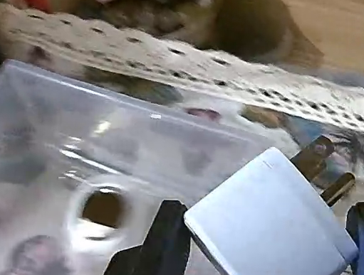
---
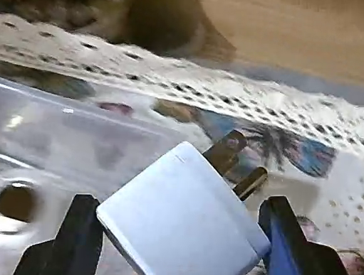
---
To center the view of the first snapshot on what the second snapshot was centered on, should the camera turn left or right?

Right.

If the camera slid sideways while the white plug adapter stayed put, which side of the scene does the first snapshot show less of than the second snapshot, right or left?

Right.

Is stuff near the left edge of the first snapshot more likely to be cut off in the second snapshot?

Yes.

